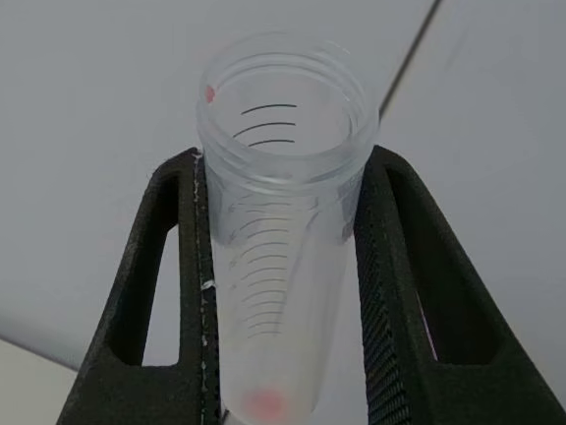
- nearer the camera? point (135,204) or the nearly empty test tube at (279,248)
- The nearly empty test tube at (279,248)
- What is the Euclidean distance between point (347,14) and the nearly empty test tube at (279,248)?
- 214 millimeters
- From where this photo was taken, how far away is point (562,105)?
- 346 millimeters
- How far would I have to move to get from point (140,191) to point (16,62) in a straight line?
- 106 millimeters
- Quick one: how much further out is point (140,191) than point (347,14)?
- 60 millimeters
